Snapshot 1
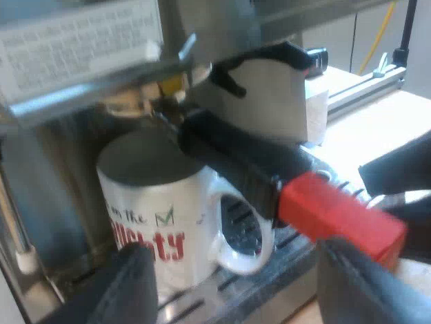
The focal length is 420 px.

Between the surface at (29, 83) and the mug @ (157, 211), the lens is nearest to the surface at (29, 83).
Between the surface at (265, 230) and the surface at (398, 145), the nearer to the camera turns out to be the surface at (265, 230).
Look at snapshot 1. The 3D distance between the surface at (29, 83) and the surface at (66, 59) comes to 1.6 cm.
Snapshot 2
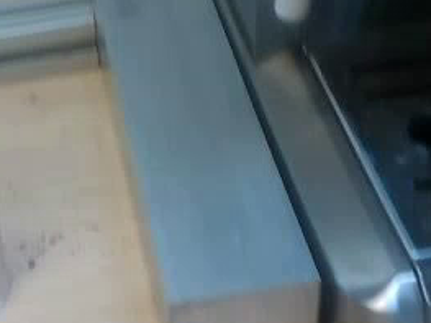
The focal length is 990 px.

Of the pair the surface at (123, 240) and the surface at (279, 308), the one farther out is the surface at (123, 240).
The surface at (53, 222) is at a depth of 39.8 cm.
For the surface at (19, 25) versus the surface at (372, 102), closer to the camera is the surface at (372, 102).
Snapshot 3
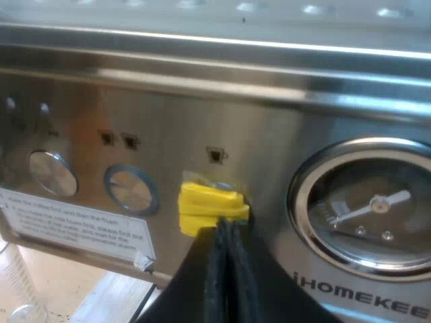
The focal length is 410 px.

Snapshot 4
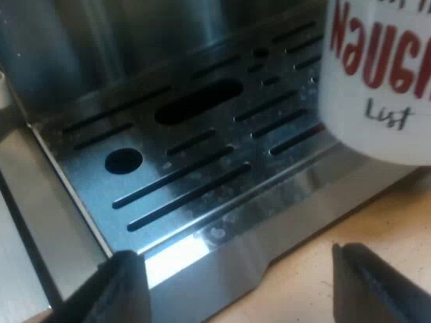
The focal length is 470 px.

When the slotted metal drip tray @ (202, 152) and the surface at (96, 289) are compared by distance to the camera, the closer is the surface at (96, 289).
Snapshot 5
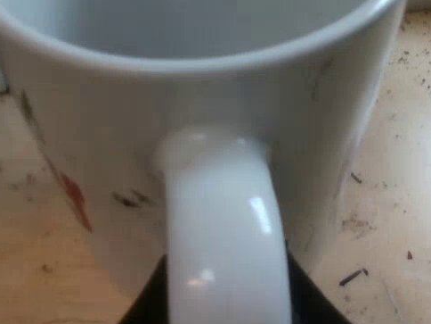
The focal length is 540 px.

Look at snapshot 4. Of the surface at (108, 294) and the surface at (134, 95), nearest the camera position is the surface at (108, 294).
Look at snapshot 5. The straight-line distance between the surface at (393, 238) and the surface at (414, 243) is 0.6 cm.
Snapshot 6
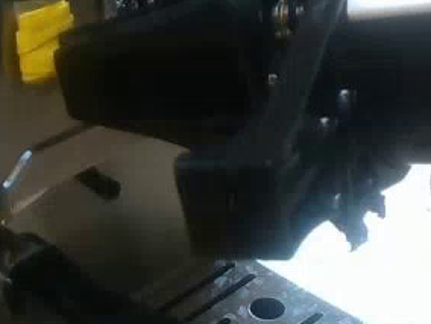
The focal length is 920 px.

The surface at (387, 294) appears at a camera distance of 59.1 cm.
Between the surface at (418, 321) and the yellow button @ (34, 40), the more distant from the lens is the surface at (418, 321).
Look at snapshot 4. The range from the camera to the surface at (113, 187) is 22.4 cm.
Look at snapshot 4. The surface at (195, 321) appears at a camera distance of 21.6 cm.
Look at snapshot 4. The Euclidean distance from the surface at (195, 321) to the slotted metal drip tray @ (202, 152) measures 8.0 cm.
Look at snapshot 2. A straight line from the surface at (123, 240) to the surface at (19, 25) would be 12.4 cm long.
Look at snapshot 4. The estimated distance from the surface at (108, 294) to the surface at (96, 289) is 0.4 cm.
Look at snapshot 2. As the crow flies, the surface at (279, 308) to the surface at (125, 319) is 6.6 cm.
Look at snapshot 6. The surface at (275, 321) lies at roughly 47.8 cm from the camera.
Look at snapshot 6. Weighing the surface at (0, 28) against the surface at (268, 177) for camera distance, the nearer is the surface at (268, 177).
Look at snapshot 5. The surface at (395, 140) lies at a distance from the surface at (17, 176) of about 13.1 cm.
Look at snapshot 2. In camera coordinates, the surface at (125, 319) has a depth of 36.4 cm.
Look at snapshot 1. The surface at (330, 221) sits 15.4 cm from the camera.
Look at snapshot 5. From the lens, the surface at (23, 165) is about 18.9 cm away.
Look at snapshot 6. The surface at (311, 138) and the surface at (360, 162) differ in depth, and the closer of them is the surface at (311, 138).
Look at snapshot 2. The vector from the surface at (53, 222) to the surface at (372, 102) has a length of 13.3 cm.
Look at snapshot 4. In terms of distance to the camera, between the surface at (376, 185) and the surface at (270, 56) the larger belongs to the surface at (270, 56).
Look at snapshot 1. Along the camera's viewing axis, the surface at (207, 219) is 27.6 cm out.
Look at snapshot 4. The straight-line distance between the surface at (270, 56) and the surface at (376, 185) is 10.1 cm.
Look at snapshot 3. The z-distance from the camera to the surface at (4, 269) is 46.5 cm.
